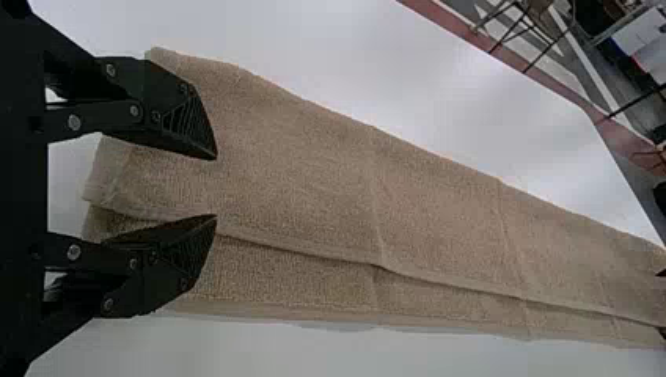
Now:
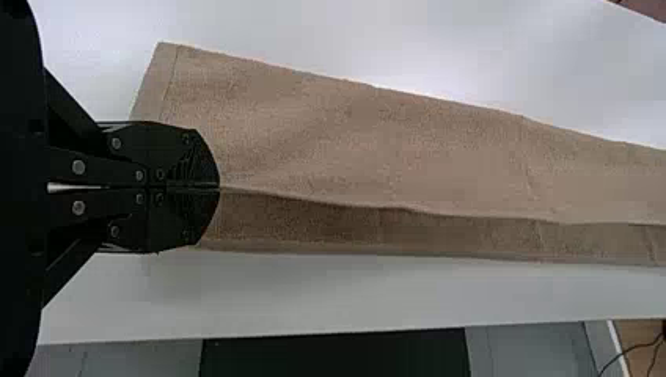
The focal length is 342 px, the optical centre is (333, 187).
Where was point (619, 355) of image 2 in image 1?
out of view
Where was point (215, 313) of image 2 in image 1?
out of view
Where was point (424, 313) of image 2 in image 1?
out of view
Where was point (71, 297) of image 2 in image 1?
out of view
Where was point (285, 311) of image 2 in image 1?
out of view
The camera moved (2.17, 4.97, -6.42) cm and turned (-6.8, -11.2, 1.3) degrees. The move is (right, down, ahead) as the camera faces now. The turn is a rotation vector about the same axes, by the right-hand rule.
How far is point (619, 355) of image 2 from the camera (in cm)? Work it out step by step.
Same point in image 1: out of view, so can't triangulate
Depth by eye ≈ 132.1 cm
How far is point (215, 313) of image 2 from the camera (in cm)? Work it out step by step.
Same point in image 1: out of view, so can't triangulate
Depth by eye ≈ 22.8 cm
